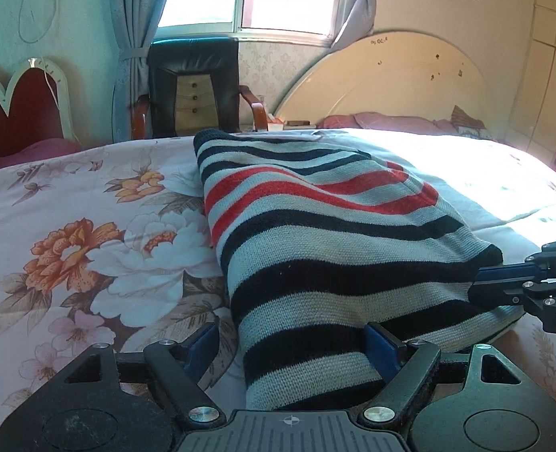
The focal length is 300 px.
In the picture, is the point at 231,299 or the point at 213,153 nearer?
the point at 231,299

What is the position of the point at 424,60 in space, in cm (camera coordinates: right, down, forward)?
(94.3, -113.5, 161.2)

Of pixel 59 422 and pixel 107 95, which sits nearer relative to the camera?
pixel 59 422

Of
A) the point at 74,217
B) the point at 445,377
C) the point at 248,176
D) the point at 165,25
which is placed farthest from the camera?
the point at 165,25

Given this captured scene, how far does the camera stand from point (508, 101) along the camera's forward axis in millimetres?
1971

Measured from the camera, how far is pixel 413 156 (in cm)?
47.0

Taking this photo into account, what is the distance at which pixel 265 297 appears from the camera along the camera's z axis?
0.143 meters

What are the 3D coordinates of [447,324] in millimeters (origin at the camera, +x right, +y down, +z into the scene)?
(99, 55, 148)

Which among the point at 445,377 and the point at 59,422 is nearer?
the point at 59,422

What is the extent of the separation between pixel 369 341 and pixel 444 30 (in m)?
2.260

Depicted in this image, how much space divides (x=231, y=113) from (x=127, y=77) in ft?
1.857

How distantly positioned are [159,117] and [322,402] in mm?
1496

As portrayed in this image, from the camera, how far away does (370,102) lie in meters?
1.725

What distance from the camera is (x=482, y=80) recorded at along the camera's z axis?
1.792m

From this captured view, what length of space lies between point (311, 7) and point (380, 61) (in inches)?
20.71

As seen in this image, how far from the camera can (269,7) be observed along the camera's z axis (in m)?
1.336

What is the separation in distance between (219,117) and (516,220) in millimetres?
1382

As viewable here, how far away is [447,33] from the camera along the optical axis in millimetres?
1522

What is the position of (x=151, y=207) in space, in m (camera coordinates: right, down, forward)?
(-0.126, -0.021, 0.283)

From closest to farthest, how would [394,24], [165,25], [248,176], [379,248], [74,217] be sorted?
1. [379,248]
2. [248,176]
3. [74,217]
4. [165,25]
5. [394,24]

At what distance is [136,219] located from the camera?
26.6 centimetres

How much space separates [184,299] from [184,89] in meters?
1.393

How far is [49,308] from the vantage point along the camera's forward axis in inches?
6.85
